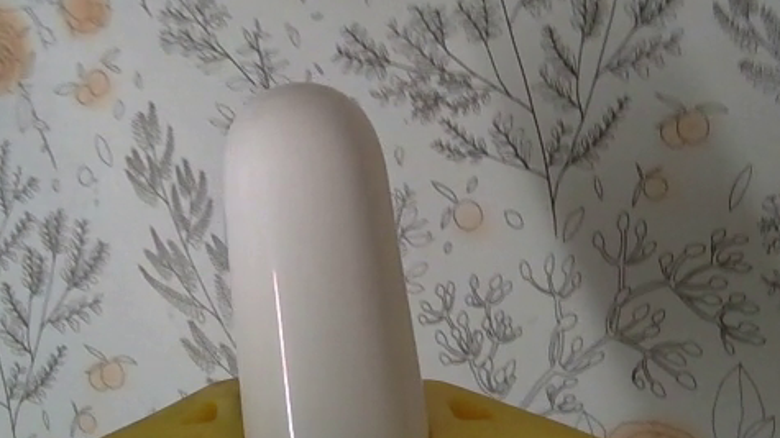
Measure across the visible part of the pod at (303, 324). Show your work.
Real size ≈ 2.1 cm
Edge pixels: (235, 333), (409, 311)
Size in pixels = √((409 − 235)² + (333 − 311)²) = 175 px
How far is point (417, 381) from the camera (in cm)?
7.5
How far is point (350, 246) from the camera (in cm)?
7.4
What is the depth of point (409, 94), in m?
0.200
